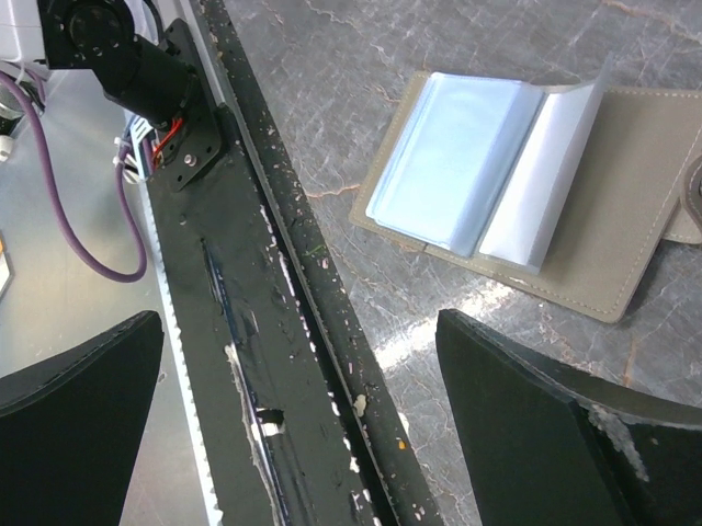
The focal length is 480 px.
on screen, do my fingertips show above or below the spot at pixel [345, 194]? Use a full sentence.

In the image, the fingertips are below the spot at pixel [345, 194].

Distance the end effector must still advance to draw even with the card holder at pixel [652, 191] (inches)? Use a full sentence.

The remaining forward travel before the fingers are even with the card holder at pixel [652, 191] is 2.9 inches.

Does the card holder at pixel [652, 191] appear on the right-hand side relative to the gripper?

Yes

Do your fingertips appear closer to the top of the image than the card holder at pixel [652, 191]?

No.

